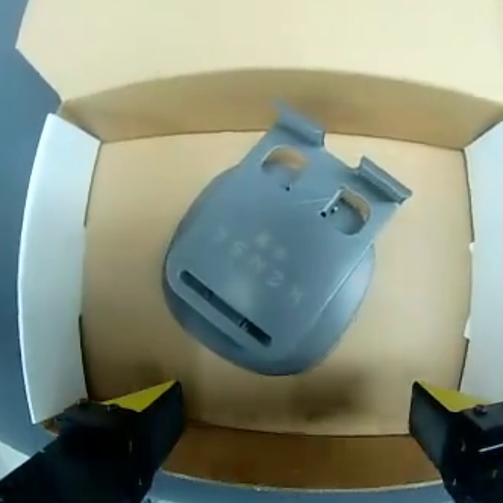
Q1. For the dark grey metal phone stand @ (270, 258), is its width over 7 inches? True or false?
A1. False.

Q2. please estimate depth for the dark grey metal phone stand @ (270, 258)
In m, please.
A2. About 0.121 meters.

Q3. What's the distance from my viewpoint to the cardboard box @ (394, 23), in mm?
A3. About 87 millimeters.

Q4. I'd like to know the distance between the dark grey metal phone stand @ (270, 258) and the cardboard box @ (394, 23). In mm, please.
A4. About 105 millimeters.

